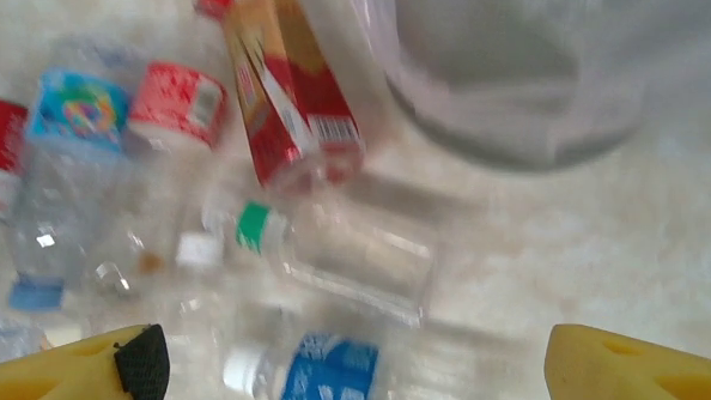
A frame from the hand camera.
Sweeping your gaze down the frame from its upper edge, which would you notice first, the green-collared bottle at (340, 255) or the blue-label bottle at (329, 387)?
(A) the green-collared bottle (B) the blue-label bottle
(A) the green-collared bottle
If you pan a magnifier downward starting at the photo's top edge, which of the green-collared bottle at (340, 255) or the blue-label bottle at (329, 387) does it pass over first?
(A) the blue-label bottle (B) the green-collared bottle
(B) the green-collared bottle
